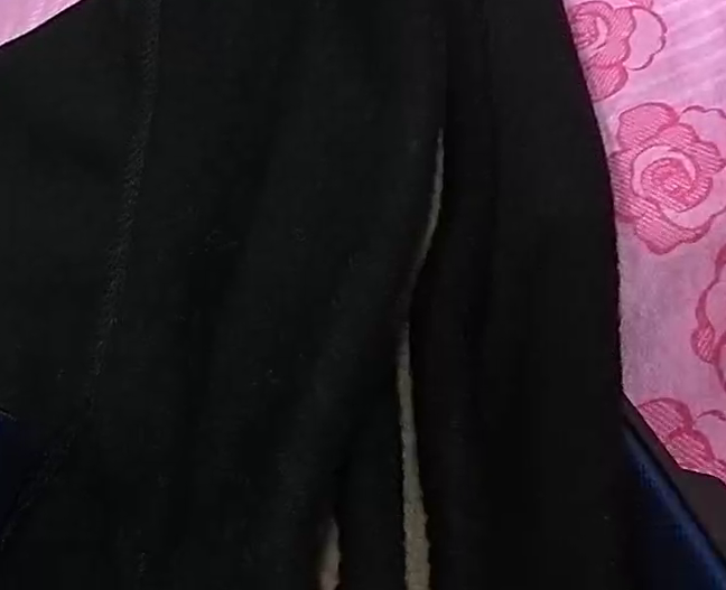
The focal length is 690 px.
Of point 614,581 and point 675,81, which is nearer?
point 614,581

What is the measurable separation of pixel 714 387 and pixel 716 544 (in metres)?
0.039

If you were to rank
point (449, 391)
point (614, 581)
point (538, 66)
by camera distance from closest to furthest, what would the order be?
point (614, 581) < point (449, 391) < point (538, 66)

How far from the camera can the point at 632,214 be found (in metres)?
0.129

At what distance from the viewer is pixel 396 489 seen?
111 millimetres

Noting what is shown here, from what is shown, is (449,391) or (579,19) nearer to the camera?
(449,391)

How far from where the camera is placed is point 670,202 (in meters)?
0.125

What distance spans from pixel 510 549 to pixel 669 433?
0.034 m

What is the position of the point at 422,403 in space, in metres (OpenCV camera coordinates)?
(0.010, 0.018, 0.115)

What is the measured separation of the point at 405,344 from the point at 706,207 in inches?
2.49

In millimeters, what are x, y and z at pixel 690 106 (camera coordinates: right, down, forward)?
(69, -37, 129)

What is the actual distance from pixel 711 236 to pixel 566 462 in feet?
0.168

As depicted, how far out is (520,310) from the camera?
11.8 centimetres

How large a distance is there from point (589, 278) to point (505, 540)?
4.6 centimetres

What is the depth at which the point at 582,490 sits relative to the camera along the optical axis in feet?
0.329

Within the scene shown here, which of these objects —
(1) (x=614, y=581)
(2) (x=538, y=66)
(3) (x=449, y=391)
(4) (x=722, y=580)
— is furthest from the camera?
(2) (x=538, y=66)

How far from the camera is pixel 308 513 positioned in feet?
0.363

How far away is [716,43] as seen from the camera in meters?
0.129

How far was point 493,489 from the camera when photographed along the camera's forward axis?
10.8 cm

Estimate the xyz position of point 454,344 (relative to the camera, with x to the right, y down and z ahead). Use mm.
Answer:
(16, 8, 117)

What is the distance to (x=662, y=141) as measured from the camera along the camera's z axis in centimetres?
13.0

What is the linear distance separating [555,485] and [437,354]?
0.098 ft

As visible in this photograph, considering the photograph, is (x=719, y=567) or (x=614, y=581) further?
(x=614, y=581)
